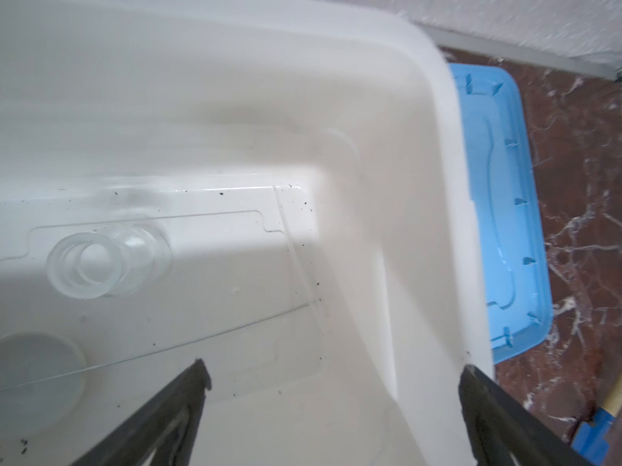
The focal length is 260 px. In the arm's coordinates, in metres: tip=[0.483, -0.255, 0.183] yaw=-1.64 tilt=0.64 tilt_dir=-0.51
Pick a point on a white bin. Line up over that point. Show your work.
White bin: pixel (259, 125)
Going straight down, the gripper lands at: (275, 307)
Gap right in the picture ≈ -0.024 m
Gap up in the picture ≈ 0.115 m
Picture right, in the arm's axes = (cos(yaw), sin(yaw)) = (cos(-1.64), sin(-1.64)) = (-0.069, -0.998)
Picture up, in the arm's axes = (-sin(yaw), cos(yaw)) = (0.998, -0.069)
Move = gap right × picture right + gap up × picture up = -0.024 × (-0.069, -0.998) + 0.115 × (0.998, -0.069) = (0.116, 0.016) m
New position = tip + move = (0.483, -0.255) + (0.116, 0.016) = (0.599, -0.239) m
Distance to move = √(0.116² + 0.016²) = 0.117 m
Already lined up (within 0.02 m)? 0.117 ≥ 0.02, so no
